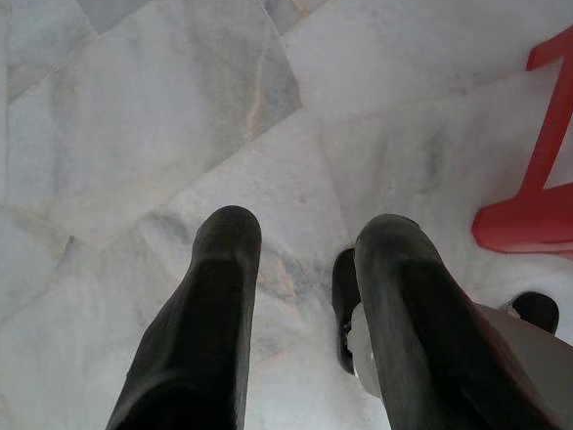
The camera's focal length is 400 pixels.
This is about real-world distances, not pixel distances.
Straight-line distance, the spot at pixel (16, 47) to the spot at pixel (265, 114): 51.9cm.
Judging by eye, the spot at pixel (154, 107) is 72.0cm from the camera.
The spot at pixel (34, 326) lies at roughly 73.2cm from the camera.
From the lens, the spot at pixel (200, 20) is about 71.8cm away.
